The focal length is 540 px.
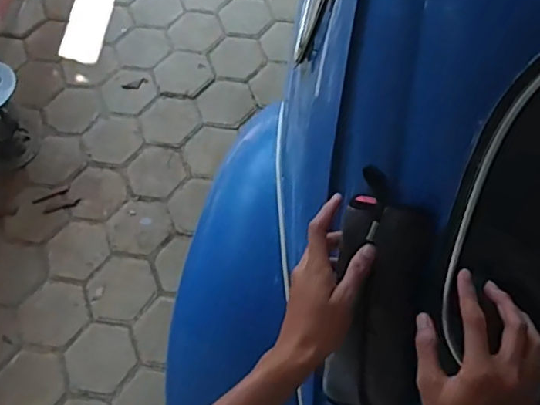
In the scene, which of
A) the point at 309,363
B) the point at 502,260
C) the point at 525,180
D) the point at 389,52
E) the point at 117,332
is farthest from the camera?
the point at 117,332

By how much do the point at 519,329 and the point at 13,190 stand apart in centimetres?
171.4

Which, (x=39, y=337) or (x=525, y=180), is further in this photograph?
(x=39, y=337)

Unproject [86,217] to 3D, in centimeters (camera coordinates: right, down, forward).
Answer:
(-57.6, 4.8, 171.0)

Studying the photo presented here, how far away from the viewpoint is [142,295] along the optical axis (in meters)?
1.557

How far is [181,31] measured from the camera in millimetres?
2012

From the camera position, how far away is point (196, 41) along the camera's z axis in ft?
6.497

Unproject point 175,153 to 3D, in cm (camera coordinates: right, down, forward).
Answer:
(-31.4, -16.4, 180.3)

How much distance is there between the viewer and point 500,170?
0.885m

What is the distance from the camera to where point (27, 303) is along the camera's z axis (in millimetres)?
1595

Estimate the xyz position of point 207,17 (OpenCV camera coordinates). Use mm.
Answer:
(-236, -696, 2033)

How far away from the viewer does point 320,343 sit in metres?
0.481

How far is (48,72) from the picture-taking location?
6.401 feet

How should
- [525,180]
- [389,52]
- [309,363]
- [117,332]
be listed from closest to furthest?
[309,363] → [389,52] → [525,180] → [117,332]

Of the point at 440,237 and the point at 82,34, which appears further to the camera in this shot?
the point at 82,34

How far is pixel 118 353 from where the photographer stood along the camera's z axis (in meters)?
1.494

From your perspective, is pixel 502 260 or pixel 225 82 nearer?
pixel 502 260

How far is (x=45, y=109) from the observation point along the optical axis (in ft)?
6.170

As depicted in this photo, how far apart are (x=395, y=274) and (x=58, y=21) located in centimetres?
194.3

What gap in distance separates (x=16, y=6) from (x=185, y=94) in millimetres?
777

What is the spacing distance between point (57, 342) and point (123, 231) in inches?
14.56

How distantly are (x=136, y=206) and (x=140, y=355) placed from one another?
1.544 ft

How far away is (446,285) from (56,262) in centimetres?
139.5
